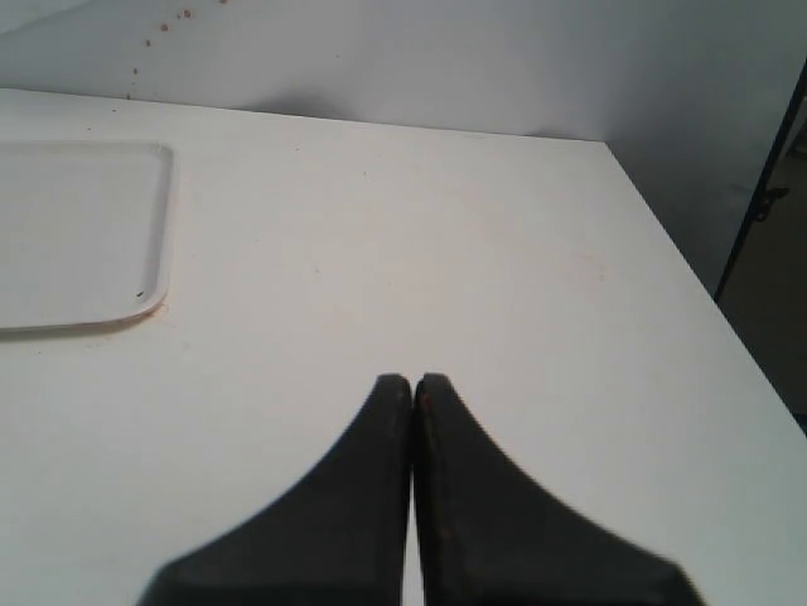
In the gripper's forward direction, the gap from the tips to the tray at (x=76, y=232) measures 35 cm.
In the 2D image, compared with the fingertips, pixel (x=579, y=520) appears lower.
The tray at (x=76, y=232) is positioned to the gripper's left.
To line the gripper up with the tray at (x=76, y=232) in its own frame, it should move 24 cm to the left and 6 cm down.
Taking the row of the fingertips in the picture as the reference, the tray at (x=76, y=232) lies above it.
